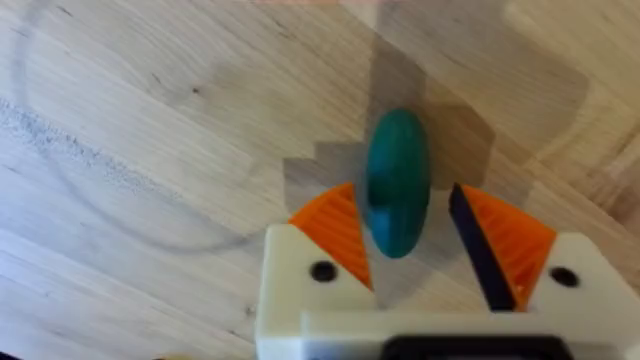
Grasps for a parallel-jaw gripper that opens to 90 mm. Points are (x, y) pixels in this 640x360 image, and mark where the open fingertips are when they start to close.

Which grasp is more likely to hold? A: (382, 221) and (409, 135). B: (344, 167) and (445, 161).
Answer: B

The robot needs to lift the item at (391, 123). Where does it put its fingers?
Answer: [[345, 184], [445, 178]]

